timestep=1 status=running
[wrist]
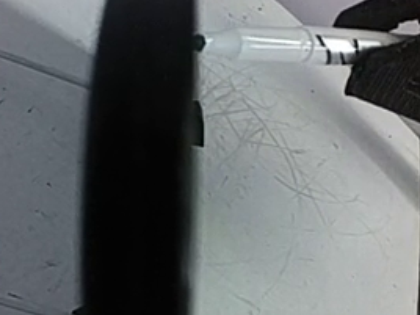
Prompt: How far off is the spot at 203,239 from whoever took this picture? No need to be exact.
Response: 33 centimetres

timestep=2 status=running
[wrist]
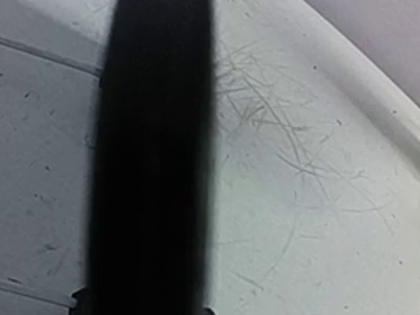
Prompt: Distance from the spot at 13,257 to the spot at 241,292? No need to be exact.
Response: 14 centimetres

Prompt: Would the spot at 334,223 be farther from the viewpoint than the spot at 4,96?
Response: yep

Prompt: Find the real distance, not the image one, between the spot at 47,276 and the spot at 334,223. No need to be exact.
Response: 24 centimetres

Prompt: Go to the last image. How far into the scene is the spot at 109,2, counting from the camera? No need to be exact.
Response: 42 centimetres

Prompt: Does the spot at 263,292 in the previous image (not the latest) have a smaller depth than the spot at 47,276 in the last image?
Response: nope

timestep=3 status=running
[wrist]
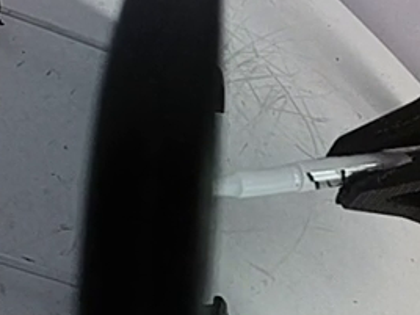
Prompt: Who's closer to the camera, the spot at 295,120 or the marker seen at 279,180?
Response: the marker seen at 279,180

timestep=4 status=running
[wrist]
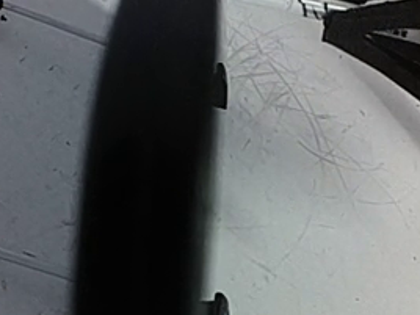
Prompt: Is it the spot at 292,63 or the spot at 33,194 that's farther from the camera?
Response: the spot at 292,63

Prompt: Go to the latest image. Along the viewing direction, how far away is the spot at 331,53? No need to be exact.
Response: 54 centimetres

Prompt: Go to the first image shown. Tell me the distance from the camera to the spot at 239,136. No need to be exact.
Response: 43 centimetres

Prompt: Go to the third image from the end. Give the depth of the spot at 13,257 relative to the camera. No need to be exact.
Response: 24 centimetres

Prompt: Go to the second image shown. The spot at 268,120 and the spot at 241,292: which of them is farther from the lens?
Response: the spot at 268,120

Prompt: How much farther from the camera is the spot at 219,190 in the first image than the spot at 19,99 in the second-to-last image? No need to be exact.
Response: 9 centimetres

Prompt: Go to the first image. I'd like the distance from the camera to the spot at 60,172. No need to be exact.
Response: 29 centimetres

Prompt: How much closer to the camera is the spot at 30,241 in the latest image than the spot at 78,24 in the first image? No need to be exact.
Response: 16 centimetres

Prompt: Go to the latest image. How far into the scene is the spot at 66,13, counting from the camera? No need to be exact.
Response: 34 centimetres

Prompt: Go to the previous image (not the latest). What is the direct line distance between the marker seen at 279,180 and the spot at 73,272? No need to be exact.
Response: 13 centimetres

